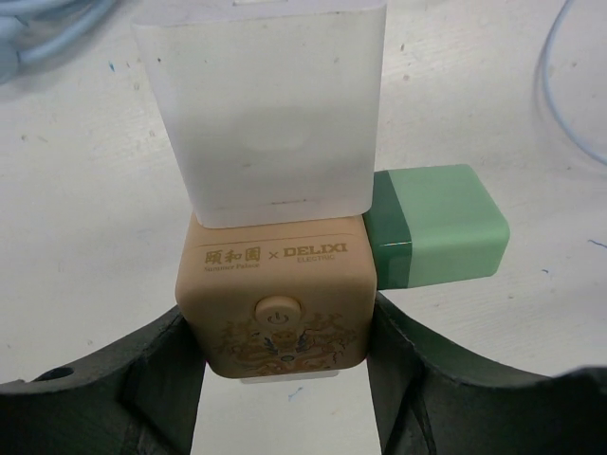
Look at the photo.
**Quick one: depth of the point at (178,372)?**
10.4cm.

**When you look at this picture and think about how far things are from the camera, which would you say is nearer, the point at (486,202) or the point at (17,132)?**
The point at (486,202).

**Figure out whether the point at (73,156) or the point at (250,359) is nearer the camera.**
The point at (250,359).

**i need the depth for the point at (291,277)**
9.9cm.

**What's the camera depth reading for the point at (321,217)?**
11.0cm.

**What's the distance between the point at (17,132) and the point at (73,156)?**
3.8cm.

